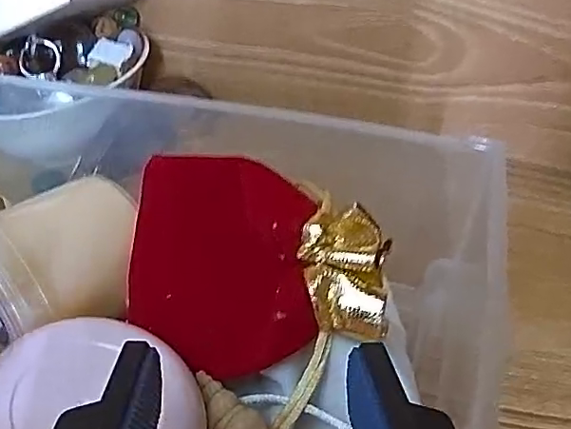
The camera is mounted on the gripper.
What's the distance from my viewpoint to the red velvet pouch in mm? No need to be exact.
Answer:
173
